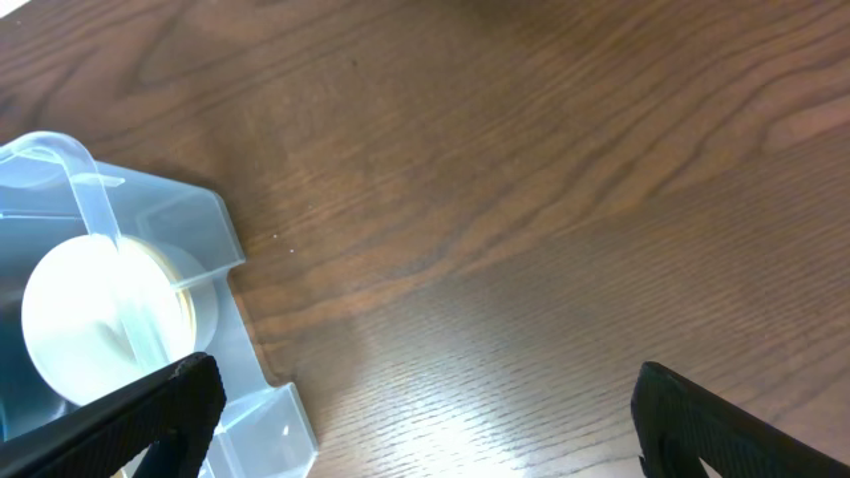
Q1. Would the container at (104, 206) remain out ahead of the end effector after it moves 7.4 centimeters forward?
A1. Yes.

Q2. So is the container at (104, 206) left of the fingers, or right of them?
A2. Left.

